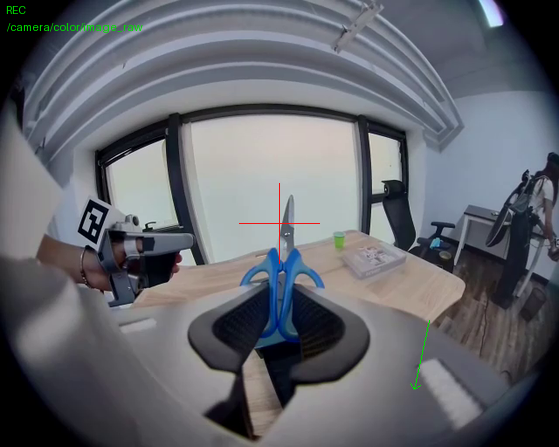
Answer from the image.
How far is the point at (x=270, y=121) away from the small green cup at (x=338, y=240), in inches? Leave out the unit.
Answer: 41.5
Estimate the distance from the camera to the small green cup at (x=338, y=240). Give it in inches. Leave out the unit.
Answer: 28.8
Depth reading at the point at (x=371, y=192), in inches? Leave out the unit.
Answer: 49.4
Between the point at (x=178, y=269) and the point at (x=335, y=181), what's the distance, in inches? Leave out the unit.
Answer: 53.1
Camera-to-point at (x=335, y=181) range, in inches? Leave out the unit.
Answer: 48.3
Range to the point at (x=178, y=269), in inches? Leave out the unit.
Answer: 7.8
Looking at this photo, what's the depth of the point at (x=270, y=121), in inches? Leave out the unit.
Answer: 36.9
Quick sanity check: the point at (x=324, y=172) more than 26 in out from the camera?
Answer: yes
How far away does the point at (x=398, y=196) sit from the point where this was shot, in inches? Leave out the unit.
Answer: 39.4
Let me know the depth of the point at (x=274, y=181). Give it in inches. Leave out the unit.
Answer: 42.4
